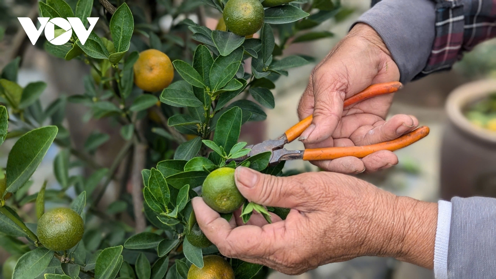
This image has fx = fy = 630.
Please tell me the depth of the orange rubber handle located at (365, 149) as seen from the camera. I need it in inches. about 19.6 inches
distance from camera to the ripe orange fruit located at (153, 70)? I need it in inches. about 20.2 inches
Find the depth of the pruning shears located at (335, 151). I need it in inches. about 19.3 inches
